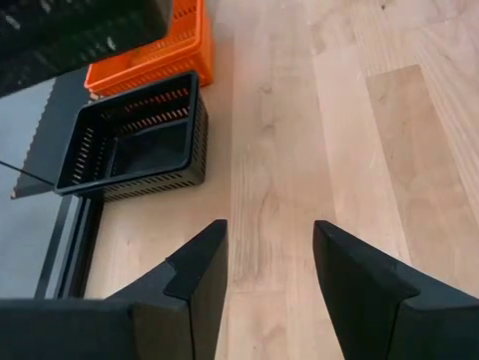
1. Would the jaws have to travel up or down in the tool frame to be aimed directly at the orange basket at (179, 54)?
Up.
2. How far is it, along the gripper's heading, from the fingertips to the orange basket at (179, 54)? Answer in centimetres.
28.0 centimetres.
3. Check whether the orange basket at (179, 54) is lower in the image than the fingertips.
Nope.
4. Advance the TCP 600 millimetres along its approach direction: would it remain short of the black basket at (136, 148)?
Nope.
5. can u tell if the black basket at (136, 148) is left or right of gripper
Left.
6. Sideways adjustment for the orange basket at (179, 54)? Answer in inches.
Left 3.1 inches.
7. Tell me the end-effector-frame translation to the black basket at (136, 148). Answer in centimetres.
Left 13.7 centimetres, down 3.8 centimetres and forward 28.4 centimetres.
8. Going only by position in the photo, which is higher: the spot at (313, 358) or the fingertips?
The fingertips.
